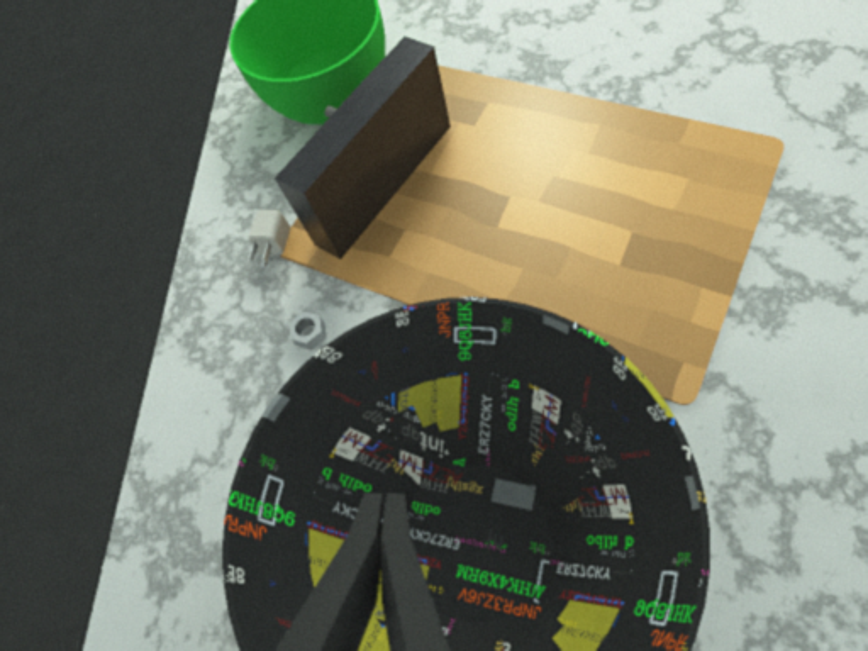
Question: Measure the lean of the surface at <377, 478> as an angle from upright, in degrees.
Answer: 40

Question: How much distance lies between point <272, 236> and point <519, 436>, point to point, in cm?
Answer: 26.7

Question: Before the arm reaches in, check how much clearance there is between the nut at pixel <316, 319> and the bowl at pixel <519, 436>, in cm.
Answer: 10.4

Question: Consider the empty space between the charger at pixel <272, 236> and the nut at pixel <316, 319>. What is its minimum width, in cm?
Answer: 5.9

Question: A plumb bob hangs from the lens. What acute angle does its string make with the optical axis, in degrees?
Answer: 29

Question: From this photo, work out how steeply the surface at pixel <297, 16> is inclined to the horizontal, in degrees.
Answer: 79

